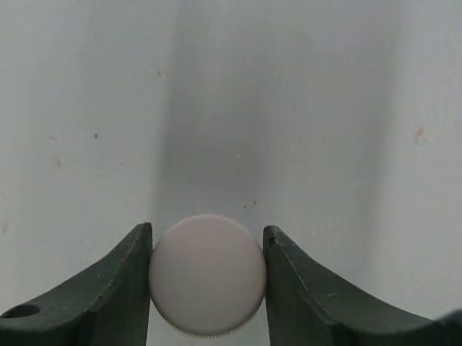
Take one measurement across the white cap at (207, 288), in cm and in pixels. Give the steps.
Physical size ≈ 4.0 cm
Edge pixels: (207, 215), (207, 335)
Apparent size = 335 - 215 = 120 px
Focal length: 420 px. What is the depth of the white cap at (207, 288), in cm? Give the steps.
Depth = focal length * physical size / apparent size = 420 * 4.0 / 120 = 14.0 cm
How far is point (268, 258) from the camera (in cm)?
13.2
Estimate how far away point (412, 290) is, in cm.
17.1
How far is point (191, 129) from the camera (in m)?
0.176
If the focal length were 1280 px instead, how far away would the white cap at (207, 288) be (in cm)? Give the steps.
Depth = focal length * physical size / apparent size = 1280 * 4.0 / 120 = 42.7 cm
